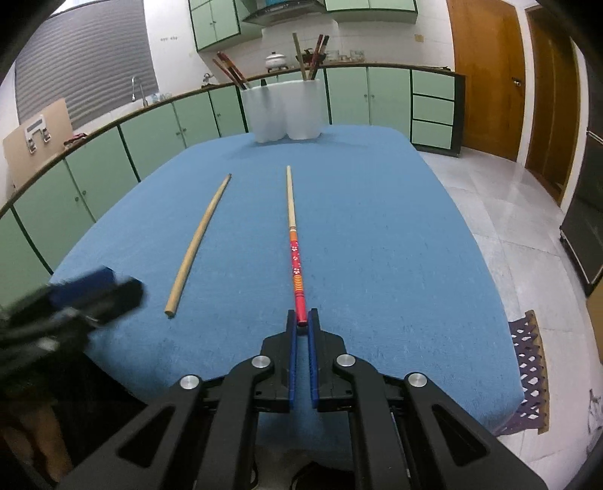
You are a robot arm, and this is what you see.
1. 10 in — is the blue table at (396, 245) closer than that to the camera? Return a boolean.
true
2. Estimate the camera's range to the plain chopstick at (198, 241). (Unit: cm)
Roughly 19.9 cm from the viewpoint.
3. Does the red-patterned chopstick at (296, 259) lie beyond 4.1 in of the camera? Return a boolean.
true
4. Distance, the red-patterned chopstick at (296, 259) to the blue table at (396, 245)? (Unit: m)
0.077 m or so.
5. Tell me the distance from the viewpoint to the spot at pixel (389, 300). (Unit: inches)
Depth: 5.3 in.
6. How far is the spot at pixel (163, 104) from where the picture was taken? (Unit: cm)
121.4 cm, roughly.
